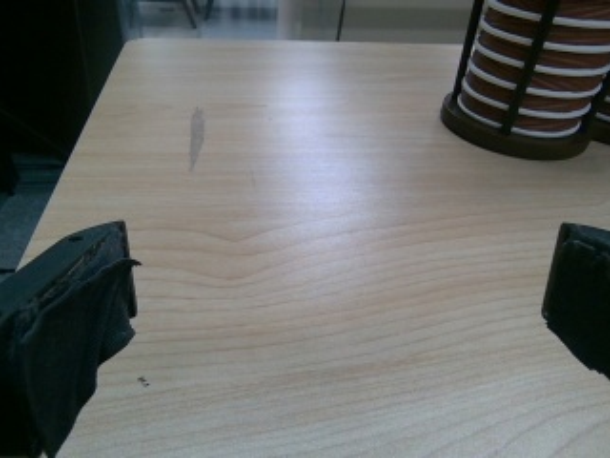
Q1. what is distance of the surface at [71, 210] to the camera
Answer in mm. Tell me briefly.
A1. The surface at [71, 210] is at a depth of 204 millimetres.

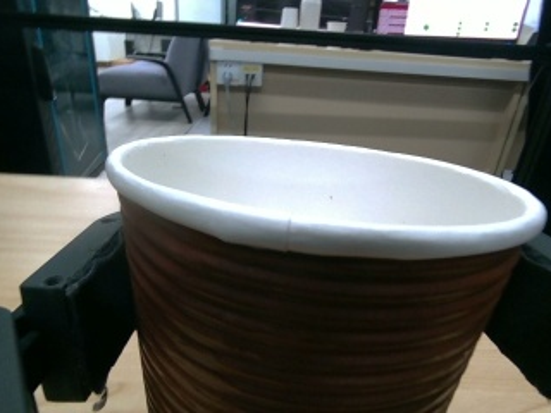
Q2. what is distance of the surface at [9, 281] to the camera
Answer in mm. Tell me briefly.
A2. The surface at [9, 281] is at a depth of 231 millimetres.

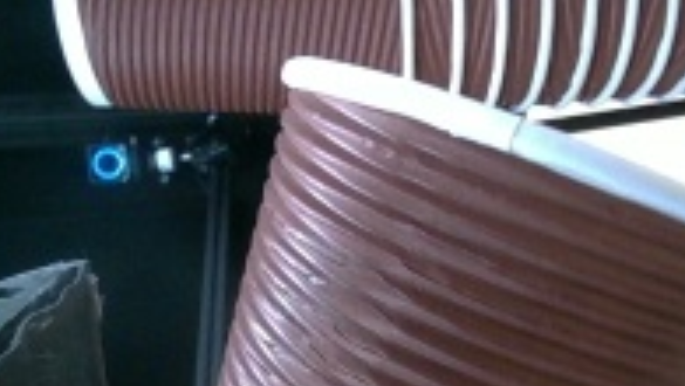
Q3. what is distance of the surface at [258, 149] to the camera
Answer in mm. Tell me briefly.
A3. The surface at [258, 149] is at a depth of 1485 millimetres.

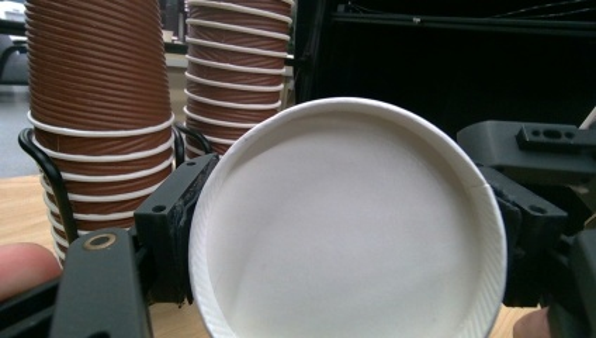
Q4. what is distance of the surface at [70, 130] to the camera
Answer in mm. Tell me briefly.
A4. The surface at [70, 130] is at a depth of 177 millimetres.

